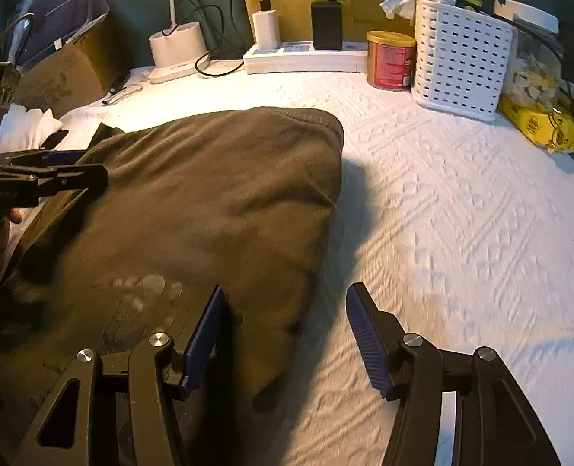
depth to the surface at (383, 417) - 9 centimetres
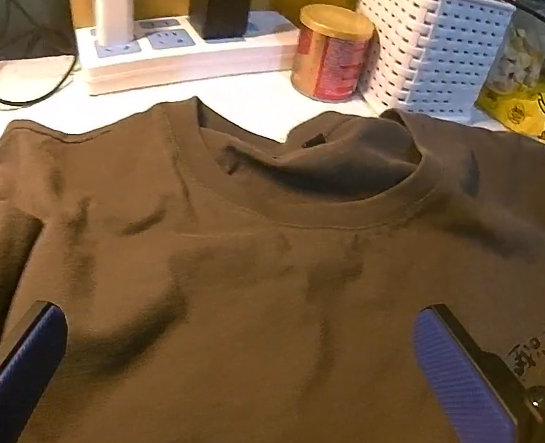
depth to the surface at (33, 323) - 9 centimetres
